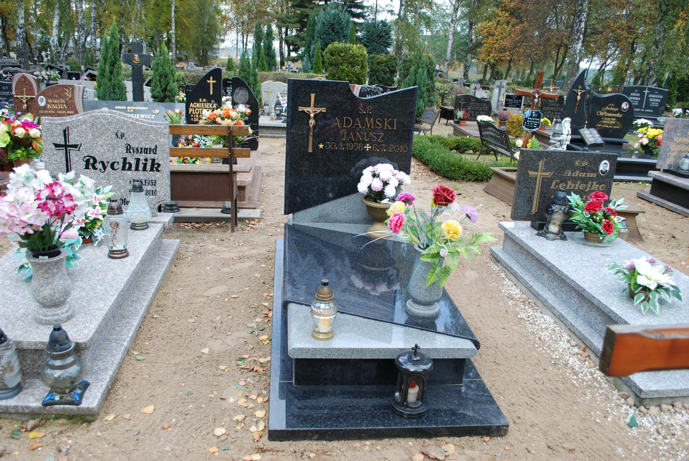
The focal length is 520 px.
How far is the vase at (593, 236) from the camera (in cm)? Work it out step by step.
Endpoints: (583, 233), (604, 237)
Physical size ≈ 16.0 cm
Apparent size = √((604 − 583)² + (237 − 233)²) = 21 px
Depth = focal length × physical size / apparent size = 520 × 16.0 / 21 = 396.2 cm
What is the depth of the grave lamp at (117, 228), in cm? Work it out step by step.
Endpoints: (115, 199), (116, 259)
Physical size ≈ 36.5 cm
Apparent size = √((116 − 115)² + (259 − 199)²) = 60 px
Depth = focal length × physical size / apparent size = 520 × 36.5 / 60 = 316.3 cm
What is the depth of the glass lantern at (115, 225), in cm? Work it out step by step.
Endpoints: (115, 199), (116, 258)
Physical size ≈ 36.4 cm
Apparent size = √((116 − 115)² + (258 − 199)²) = 59 px
Depth = focal length × physical size / apparent size = 520 × 36.4 / 59 = 320.8 cm
